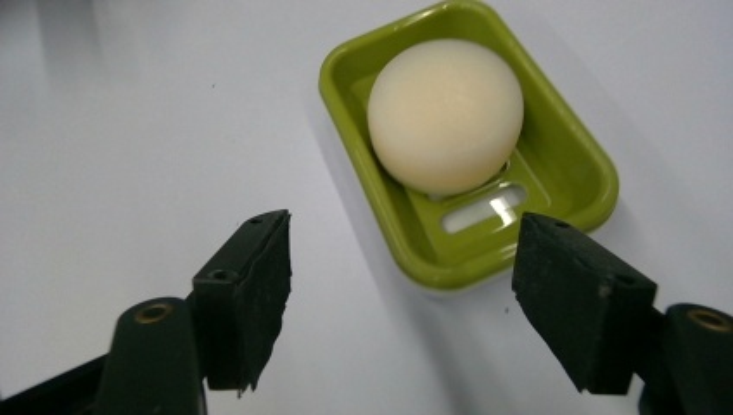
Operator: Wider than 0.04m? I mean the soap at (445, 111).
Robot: Yes.
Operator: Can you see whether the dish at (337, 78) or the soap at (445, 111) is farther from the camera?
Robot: The dish.
